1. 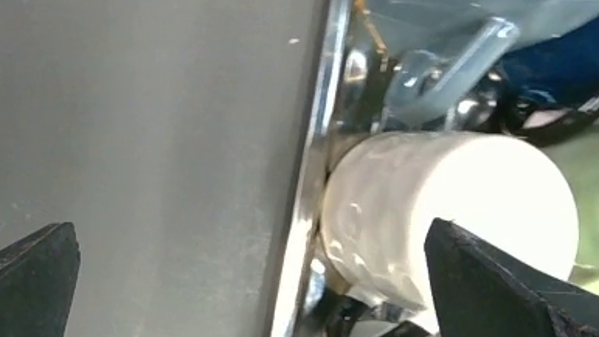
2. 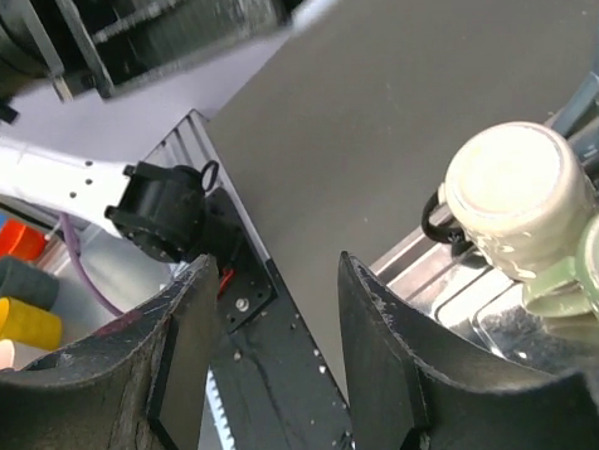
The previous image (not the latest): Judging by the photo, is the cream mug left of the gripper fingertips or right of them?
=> right
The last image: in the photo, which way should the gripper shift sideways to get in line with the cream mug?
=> right
